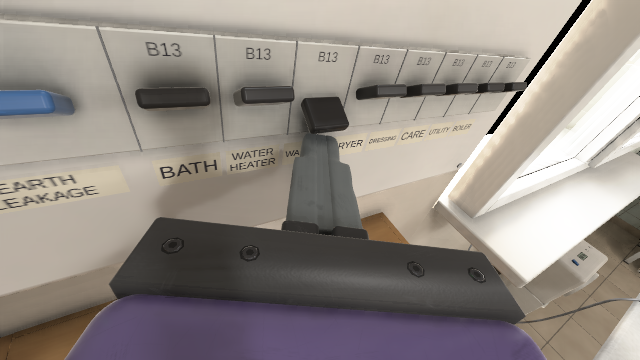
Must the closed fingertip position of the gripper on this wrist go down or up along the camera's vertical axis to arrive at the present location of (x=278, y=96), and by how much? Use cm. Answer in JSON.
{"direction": "up", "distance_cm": 2.1}

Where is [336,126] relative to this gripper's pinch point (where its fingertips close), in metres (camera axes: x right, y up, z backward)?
(0.011, 0.014, 0.018)

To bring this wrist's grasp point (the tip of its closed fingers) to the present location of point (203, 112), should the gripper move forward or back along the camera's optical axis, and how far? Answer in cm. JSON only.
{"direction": "back", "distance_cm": 3.8}

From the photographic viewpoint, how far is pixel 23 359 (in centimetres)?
23.7

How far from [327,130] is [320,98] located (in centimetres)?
1.9

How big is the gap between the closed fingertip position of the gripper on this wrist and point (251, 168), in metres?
0.044

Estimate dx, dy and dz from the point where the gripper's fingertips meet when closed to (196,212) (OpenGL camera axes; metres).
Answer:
(-0.080, -0.037, -0.009)

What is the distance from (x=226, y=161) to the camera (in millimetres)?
146

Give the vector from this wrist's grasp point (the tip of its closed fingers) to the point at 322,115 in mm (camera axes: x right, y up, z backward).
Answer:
(3, 19, 20)

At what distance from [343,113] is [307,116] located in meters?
0.022

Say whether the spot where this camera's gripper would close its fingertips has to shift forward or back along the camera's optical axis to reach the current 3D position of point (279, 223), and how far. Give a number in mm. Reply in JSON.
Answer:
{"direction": "forward", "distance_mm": 193}

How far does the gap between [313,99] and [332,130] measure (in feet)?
0.064

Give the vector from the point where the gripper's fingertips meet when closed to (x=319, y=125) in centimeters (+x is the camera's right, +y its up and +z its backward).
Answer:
(0.2, 1.3, 2.3)

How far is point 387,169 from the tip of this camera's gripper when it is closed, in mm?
110

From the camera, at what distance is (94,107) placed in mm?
94

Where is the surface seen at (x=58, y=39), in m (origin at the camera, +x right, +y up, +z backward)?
(-0.084, 0.045, -0.078)

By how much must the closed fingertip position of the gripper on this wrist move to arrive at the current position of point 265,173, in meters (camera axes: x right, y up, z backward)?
(-0.035, -0.011, -0.015)

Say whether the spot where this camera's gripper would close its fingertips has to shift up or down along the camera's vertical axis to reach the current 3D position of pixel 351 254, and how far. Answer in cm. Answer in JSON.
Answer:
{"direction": "down", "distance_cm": 3.6}

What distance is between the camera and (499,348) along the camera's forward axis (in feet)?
0.169

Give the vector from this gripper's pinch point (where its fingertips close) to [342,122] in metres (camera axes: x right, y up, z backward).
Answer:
(0.014, 0.016, 0.016)
